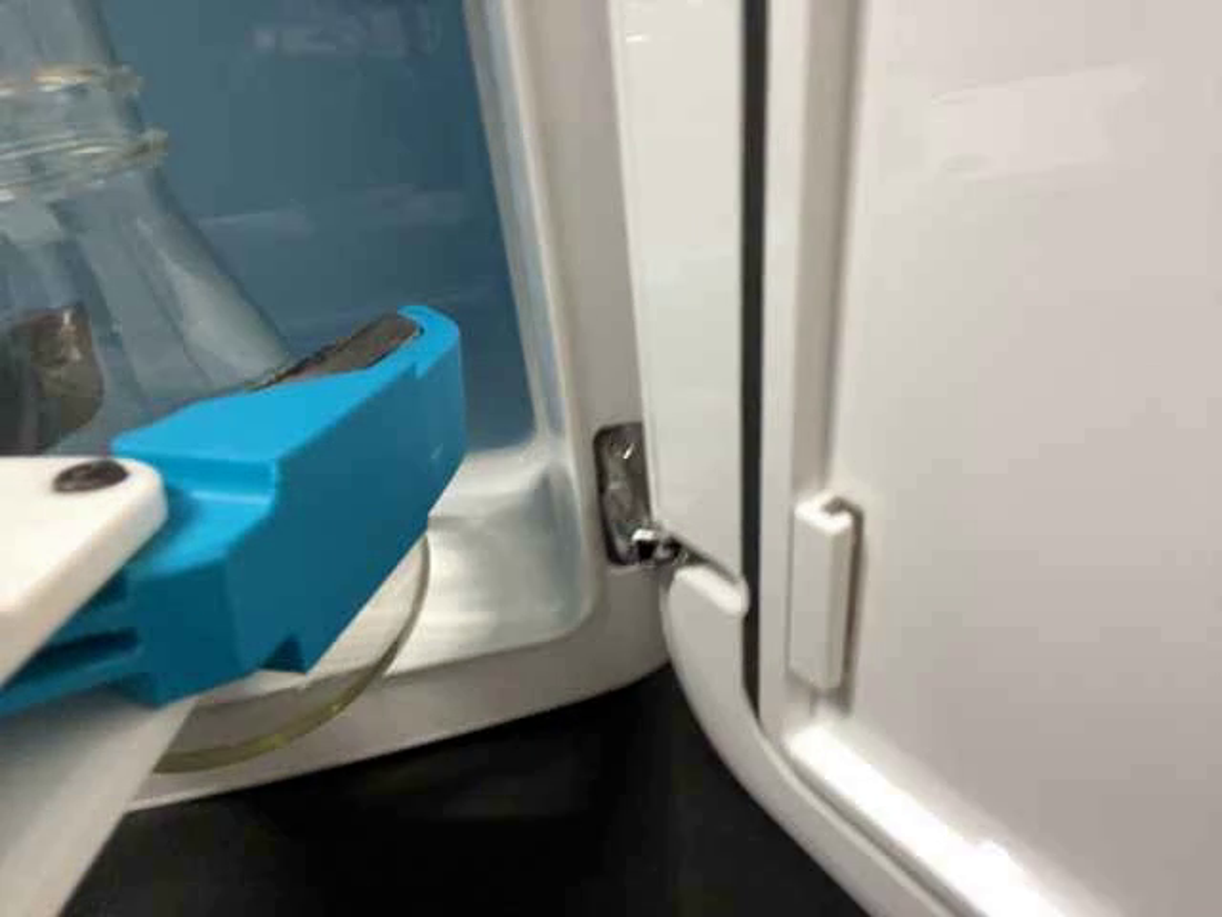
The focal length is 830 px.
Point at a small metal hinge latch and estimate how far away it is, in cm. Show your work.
Location: (638, 543)
Endpoints: (603, 431), (651, 566)
Size in pixels = √((651 - 603)² + (566 - 431)²) = 143 px
Real size ≈ 2.8 cm
Depth = focal length × real size / size in pixels = 830 × 2.8 / 143 = 16.3 cm
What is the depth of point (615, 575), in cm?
18.3
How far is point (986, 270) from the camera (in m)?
0.090
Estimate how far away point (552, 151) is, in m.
0.135
